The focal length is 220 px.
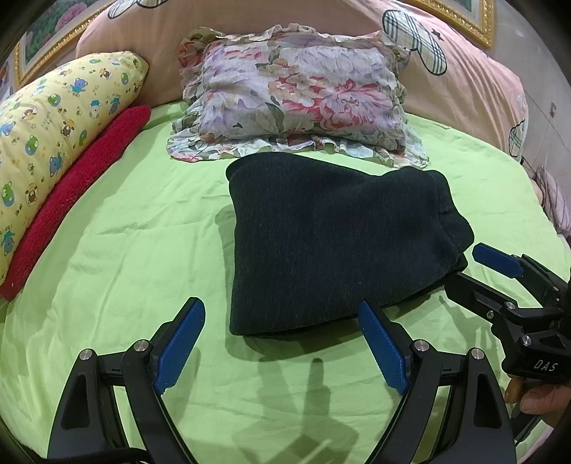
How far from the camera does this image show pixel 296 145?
0.322 m

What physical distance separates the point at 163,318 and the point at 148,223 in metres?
0.119

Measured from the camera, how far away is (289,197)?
0.546ft

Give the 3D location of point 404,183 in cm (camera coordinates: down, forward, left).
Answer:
(-5.4, 18.1, -11.8)

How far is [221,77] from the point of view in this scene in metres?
0.288

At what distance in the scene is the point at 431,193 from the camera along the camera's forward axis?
0.600ft

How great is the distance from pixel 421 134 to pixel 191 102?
0.490 metres

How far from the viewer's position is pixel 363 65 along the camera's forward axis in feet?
0.881

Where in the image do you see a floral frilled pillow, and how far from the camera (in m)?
[296, 96], 0.290 m

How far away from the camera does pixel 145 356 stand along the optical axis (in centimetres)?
6.5

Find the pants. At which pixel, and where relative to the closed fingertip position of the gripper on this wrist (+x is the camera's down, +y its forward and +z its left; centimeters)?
(335, 242), offset (-3.3, 3.0, -4.1)

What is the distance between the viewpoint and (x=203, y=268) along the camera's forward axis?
0.196 metres

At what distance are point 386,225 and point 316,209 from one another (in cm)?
6.0

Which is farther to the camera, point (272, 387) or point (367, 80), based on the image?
point (367, 80)

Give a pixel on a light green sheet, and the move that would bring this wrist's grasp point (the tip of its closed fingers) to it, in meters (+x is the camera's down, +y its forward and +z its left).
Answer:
(142,250), offset (-0.024, 0.073, 0.147)

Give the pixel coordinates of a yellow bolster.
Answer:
[54, 143]

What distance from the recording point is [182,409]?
0.118 metres

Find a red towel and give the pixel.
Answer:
(79,192)

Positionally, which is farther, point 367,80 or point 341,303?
point 367,80

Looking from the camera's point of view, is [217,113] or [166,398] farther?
[217,113]

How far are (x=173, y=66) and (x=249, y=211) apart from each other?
0.424 meters

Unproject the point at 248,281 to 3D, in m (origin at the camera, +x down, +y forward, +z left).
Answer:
(0.027, 0.142, 0.021)

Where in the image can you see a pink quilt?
(464, 82)
